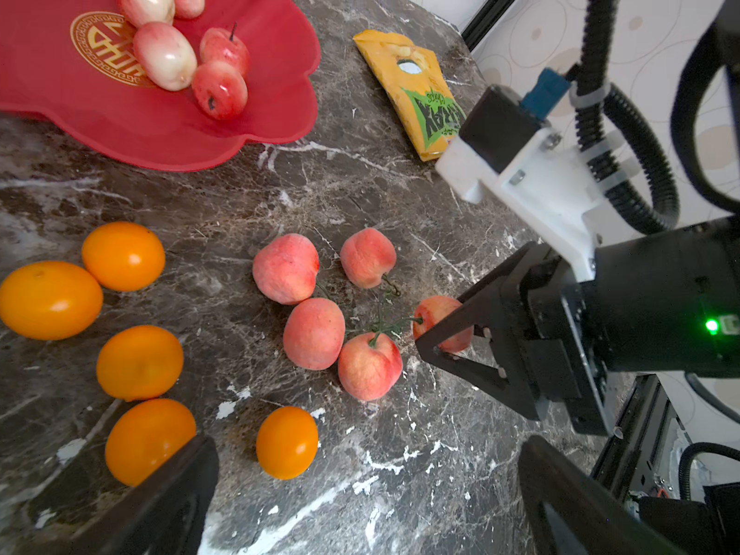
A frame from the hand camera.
Q: The point at (104, 419) is how far from the camera?
A: roughly 0.144 m
Q: I need to know if the point at (588, 265) is closer than 0.3 m to the camera. Answer yes or no.
A: yes
Q: How far would I have to move to get from the point at (104, 419) to the point at (588, 265) in a straight line?
A: roughly 0.230 m
Q: How far away does the point at (494, 262) sit from the point where this was shot?
A: roughly 0.396 m
Q: What is the depth value of the point at (215, 68)?
A: roughly 0.212 m
